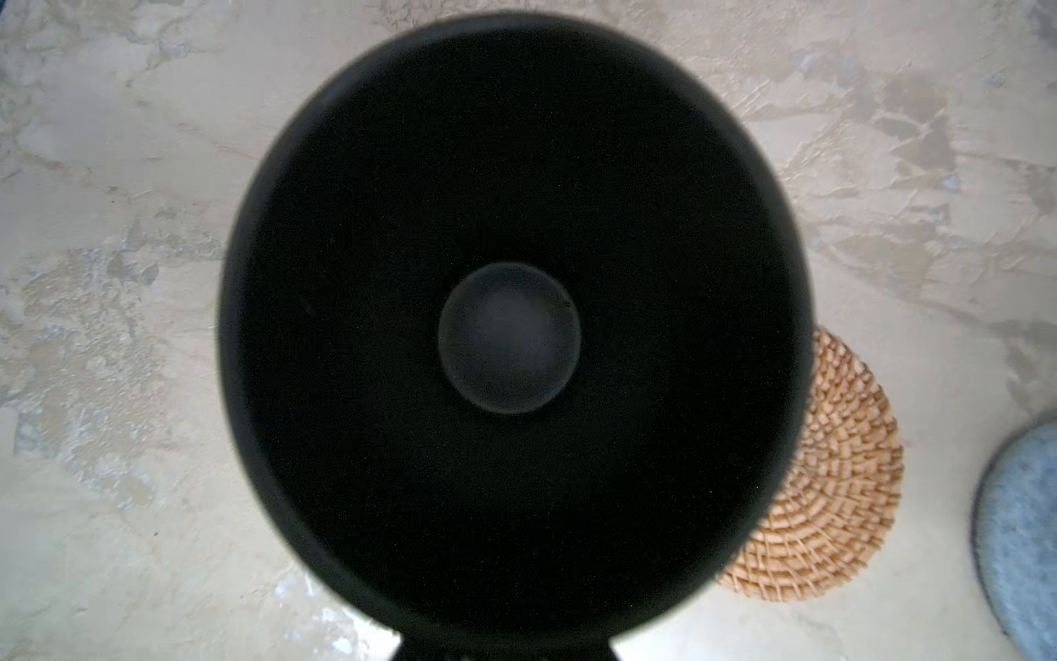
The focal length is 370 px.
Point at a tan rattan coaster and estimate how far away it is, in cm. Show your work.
Location: (820, 533)
Endpoints: (785, 601), (874, 377)
Size in pixels = √((874 - 785)² + (601 - 377)²) = 241 px
Actual size ≈ 9.4 cm
Distance = focal length × actual size / size in pixels = 370 × 9.4 / 241 = 14.4 cm
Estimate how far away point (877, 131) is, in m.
0.172
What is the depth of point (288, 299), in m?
0.066
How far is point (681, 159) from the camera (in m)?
0.066
